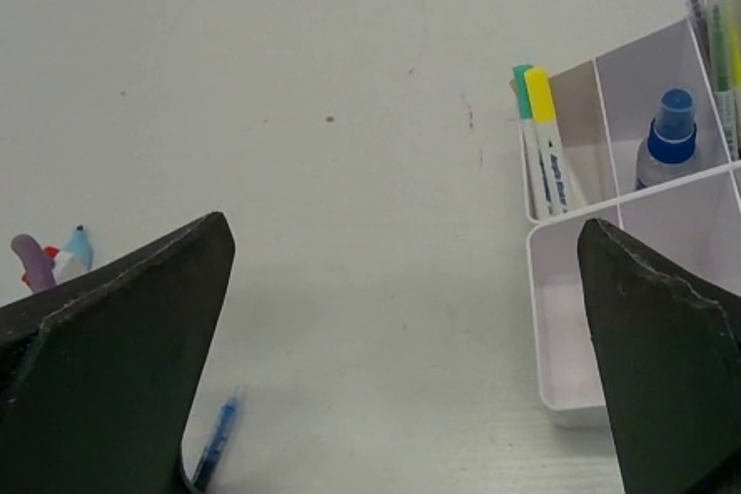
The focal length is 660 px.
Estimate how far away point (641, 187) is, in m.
0.352
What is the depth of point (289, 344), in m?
0.423
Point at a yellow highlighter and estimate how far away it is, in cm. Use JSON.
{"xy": [543, 110], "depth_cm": 36.8}
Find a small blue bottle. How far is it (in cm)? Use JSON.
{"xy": [670, 151], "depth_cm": 31.9}
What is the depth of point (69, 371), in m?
0.084
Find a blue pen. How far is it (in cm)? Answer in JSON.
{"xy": [232, 409], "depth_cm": 40.5}
